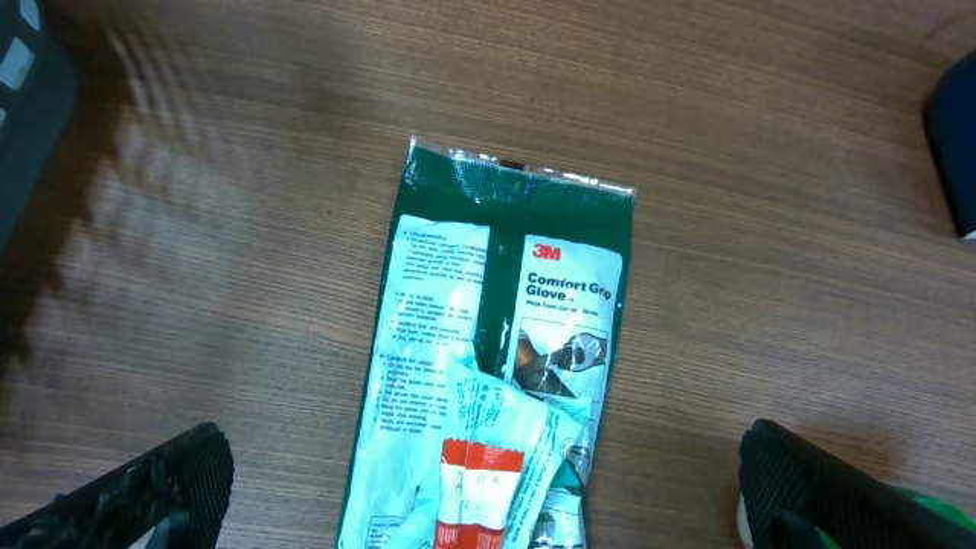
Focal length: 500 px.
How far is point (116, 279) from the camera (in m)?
0.256
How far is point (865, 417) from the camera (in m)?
0.303
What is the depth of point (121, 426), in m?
0.245
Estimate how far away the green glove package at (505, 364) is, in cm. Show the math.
Real size ≈ 12.5 cm
Edge pixels: (374, 342), (605, 382)
Size in pixels = √((605 − 374)² + (382 − 342)²) = 234 px
Depth = focal length × real size / size in pixels = 500 × 12.5 / 234 = 26.7 cm
